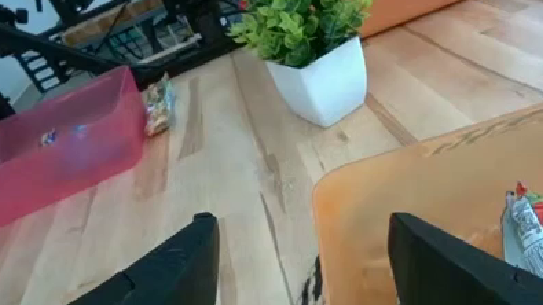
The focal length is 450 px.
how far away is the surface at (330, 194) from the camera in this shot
0.229 meters
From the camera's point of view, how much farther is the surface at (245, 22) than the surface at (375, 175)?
0.149 meters
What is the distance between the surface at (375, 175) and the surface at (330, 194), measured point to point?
0.026 meters
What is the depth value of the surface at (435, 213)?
0.242 meters
